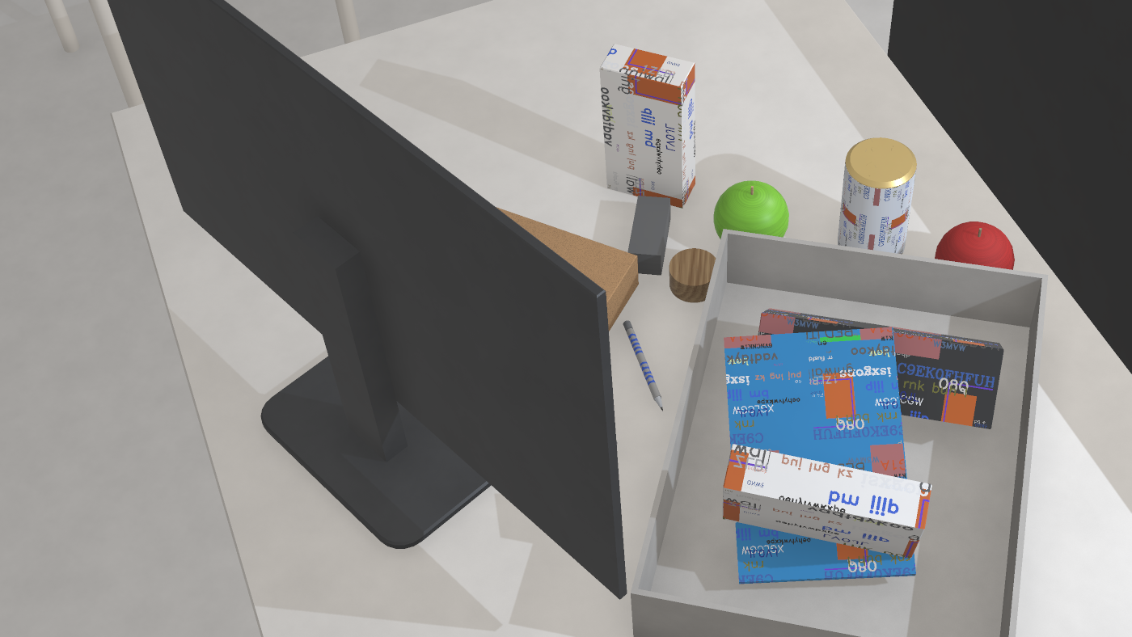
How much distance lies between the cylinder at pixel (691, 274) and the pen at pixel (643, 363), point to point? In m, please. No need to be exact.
Close to 0.1m.
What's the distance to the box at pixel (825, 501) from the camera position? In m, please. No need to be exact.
That's 1.3m.
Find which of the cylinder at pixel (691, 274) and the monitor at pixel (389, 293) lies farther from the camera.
The more distant is the cylinder.
